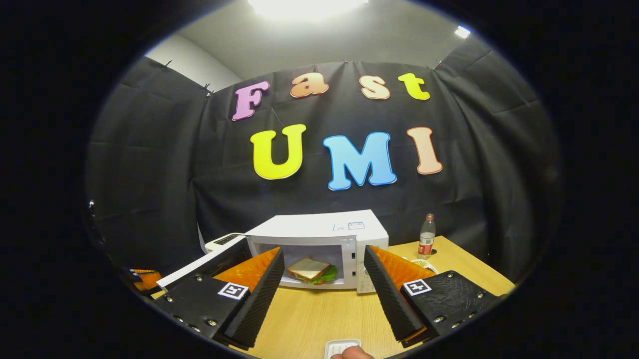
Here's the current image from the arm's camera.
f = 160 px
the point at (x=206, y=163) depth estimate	81.3 cm
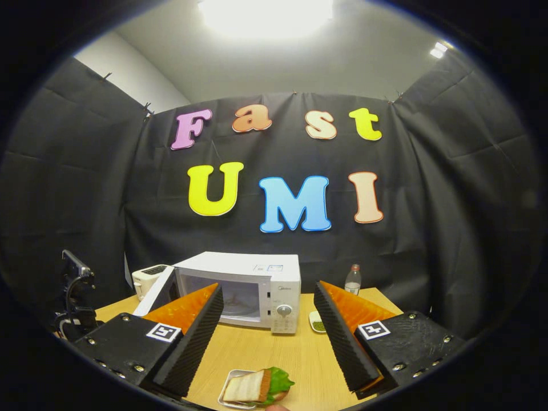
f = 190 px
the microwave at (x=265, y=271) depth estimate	51.8 cm
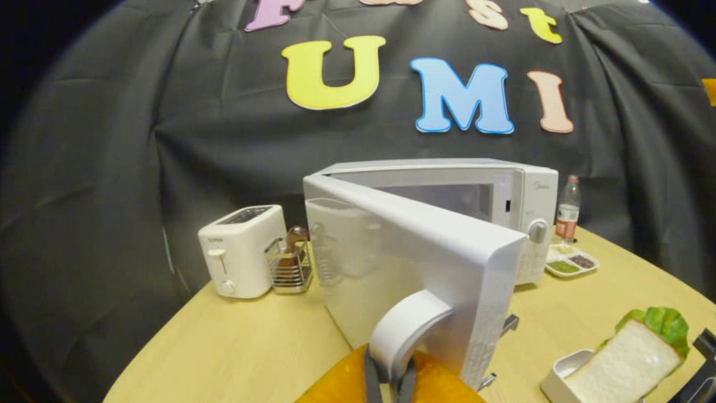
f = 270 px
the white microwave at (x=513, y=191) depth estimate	40.4 cm
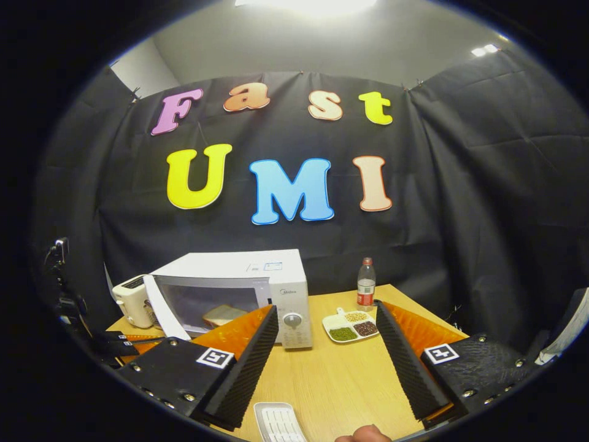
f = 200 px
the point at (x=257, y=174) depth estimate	80.3 cm
